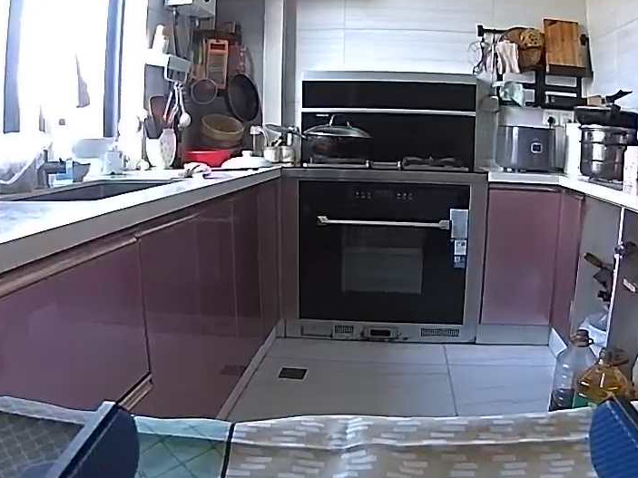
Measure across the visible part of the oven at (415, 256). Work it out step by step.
True size ≈ 81.3 cm
Edge pixels: (297, 250), (481, 260)
Apparent size = √((481 - 297)² + (260 - 250)²) = 184 px
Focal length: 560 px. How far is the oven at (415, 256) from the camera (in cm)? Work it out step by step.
Distance = focal length · true size / apparent size = 560 · 81.3 / 184 = 247.4 cm
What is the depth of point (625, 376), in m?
1.581
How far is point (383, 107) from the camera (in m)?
2.741
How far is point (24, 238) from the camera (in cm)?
68.9
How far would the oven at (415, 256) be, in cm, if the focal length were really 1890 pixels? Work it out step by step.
Distance = focal length · true size / apparent size = 1890 · 81.3 / 184 = 835.1 cm
